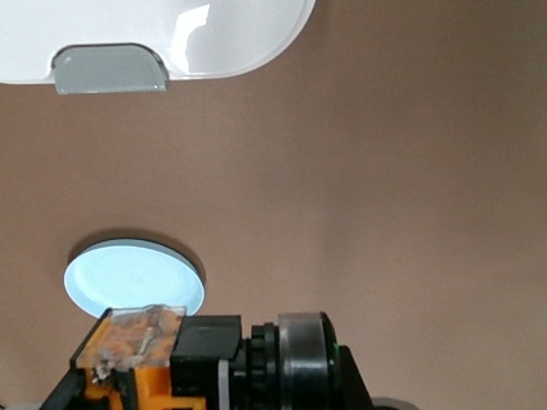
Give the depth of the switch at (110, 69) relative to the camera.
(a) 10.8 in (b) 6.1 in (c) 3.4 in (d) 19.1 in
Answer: a
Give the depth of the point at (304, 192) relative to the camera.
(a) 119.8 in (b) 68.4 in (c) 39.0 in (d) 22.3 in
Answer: d
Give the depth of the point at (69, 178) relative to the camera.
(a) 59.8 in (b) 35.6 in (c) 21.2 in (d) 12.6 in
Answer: c
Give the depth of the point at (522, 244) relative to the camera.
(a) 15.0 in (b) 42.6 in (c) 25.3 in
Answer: c
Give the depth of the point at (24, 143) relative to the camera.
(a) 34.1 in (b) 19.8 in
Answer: b
